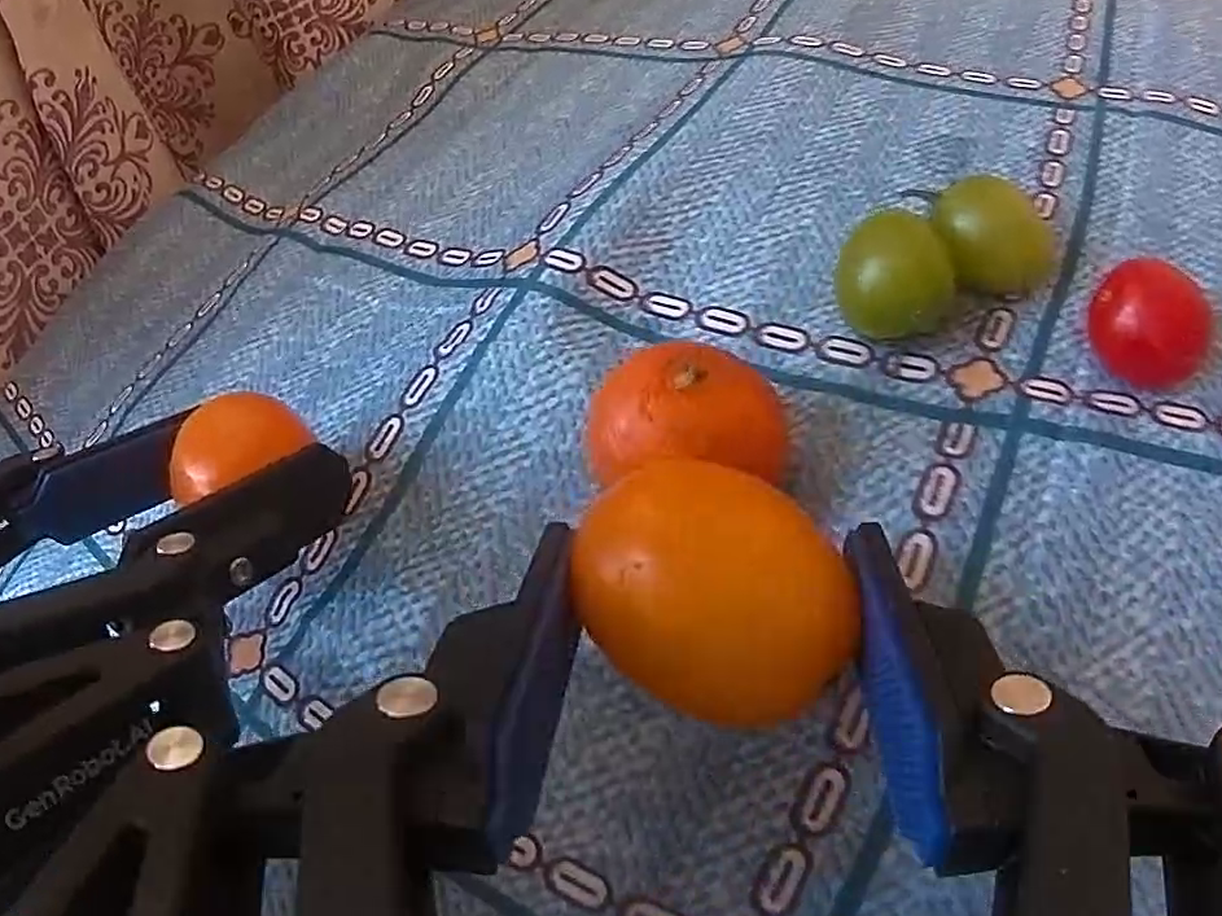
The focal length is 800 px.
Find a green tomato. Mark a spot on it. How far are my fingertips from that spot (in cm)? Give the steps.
Where the fingertips would meet: pixel (713, 567), depth: about 12.9 cm
Green tomato: pixel (892, 267), depth: about 16.9 cm
Forward = object depth - fingertip depth = 16.9 - 12.9 = 4.0 cm
Right of the fingertips: about 3.9 cm
Down from the fingertips: about -5.4 cm
Straight-line distance = sqrt(forward^2 + right^2 + down^2) = sqrt(4.0^2 + 3.9^2 + (-5.4)^2) = 7.8 cm
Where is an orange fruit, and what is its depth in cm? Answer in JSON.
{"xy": [712, 588], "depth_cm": 10.0}
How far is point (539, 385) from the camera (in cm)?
19.0
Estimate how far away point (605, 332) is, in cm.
19.9
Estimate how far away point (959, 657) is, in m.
0.086
